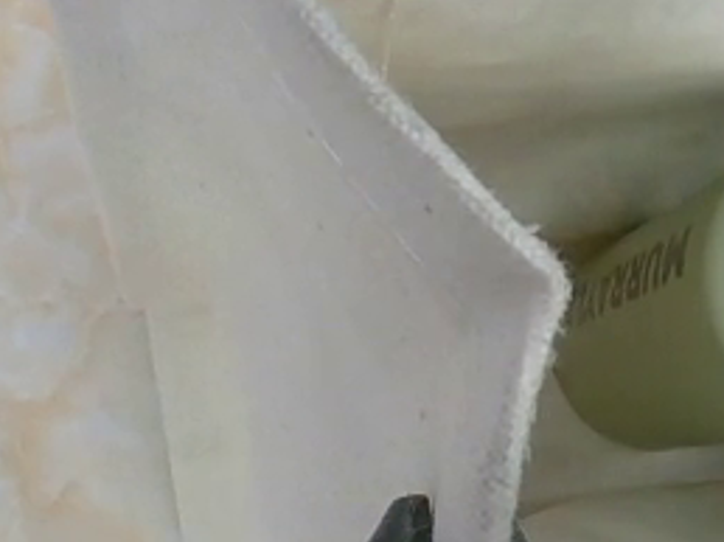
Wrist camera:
sensor-to-point at (688, 383) distance: 25.9 cm
the point at (74, 223) depth value: 34.2 cm
the point at (601, 397) depth: 31.6 cm
